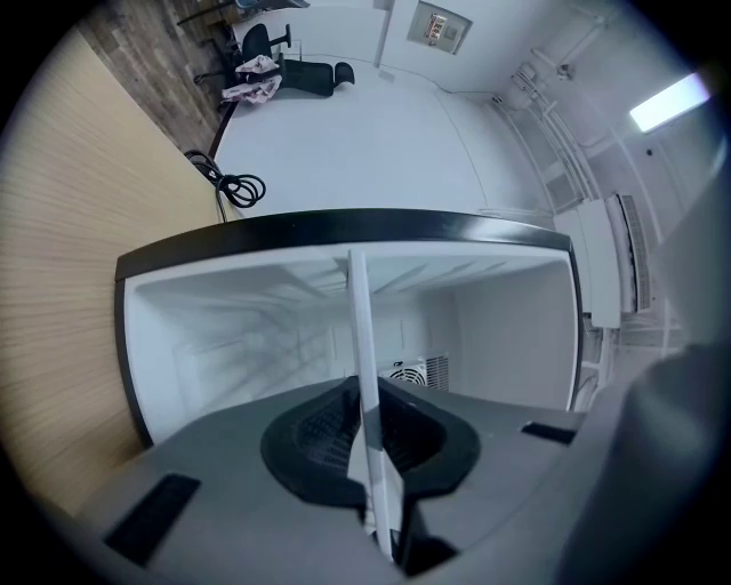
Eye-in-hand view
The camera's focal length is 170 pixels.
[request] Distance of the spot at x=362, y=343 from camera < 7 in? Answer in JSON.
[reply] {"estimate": true}
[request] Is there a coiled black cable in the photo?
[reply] Yes, there is.
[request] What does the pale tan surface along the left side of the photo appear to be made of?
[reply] Wood or wood-effect laminate
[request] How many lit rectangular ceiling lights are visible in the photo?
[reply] One light
